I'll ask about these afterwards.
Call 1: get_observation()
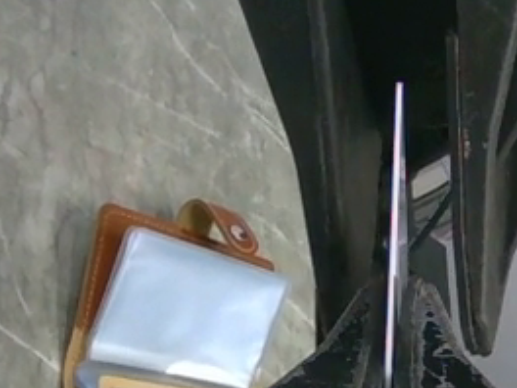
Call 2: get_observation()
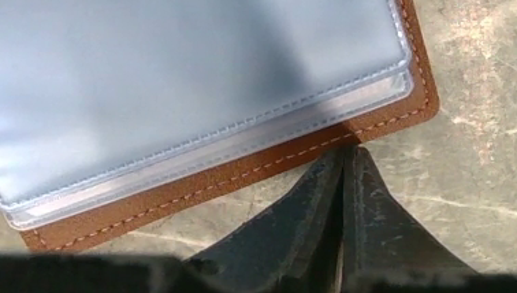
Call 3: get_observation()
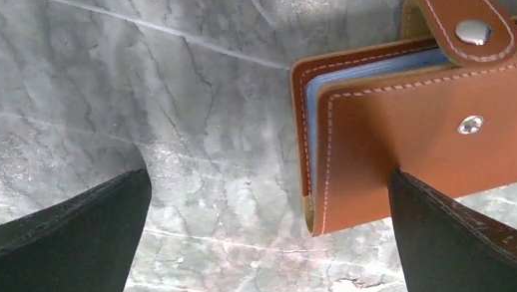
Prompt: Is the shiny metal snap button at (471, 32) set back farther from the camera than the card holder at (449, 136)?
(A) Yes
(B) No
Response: B

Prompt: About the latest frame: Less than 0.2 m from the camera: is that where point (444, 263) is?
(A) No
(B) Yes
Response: B

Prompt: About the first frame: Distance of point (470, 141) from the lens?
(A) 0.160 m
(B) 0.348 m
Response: A

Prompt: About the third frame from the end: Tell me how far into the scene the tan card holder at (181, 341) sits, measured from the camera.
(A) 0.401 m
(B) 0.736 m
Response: A

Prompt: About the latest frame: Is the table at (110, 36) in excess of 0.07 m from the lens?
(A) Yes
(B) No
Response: A

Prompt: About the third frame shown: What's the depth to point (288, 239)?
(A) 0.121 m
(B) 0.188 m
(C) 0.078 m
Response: B

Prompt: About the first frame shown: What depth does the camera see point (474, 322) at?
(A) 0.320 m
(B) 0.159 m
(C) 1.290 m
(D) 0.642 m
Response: B

